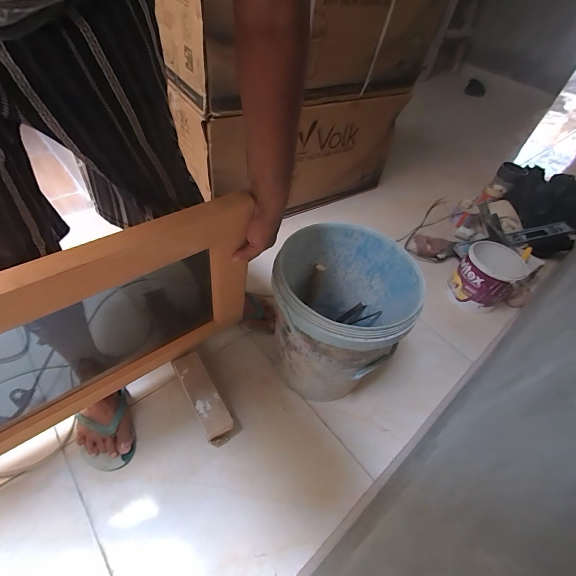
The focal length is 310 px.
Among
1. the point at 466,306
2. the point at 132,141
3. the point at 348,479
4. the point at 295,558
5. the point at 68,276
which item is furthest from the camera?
the point at 466,306

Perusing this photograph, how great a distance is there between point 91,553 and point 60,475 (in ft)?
0.540

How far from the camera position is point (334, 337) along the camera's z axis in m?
0.563

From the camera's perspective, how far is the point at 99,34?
420 millimetres

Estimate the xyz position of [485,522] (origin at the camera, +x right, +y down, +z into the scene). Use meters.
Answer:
(0.142, 0.169, 0.226)

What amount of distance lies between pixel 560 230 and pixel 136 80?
5.370ft

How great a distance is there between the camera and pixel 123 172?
54.9cm

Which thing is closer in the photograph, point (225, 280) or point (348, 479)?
point (225, 280)

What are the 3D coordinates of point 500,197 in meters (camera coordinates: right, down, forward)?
(1.036, -0.440, 1.527)

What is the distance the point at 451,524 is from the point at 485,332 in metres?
0.912

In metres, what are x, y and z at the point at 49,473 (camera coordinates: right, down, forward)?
(-0.500, 0.390, 0.659)

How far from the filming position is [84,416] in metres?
0.696

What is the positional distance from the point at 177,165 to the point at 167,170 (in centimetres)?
3.5

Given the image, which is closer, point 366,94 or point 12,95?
point 12,95

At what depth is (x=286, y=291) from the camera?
1.948 feet

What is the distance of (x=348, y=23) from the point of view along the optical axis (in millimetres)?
955

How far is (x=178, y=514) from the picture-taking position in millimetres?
640

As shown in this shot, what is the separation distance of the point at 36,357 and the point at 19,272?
58.9cm

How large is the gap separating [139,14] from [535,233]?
157.2 centimetres

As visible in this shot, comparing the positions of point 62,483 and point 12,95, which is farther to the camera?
point 62,483

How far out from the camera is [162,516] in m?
0.635

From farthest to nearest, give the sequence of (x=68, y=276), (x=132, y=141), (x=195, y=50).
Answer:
(x=195, y=50)
(x=132, y=141)
(x=68, y=276)

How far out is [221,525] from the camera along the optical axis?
0.641 metres
